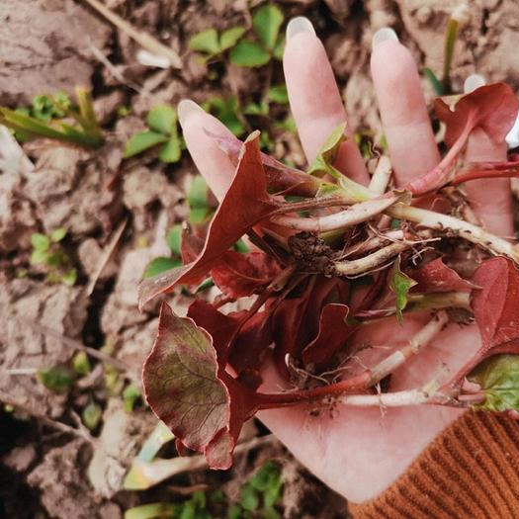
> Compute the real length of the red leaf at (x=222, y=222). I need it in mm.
57 millimeters
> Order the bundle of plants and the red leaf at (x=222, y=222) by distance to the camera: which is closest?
the red leaf
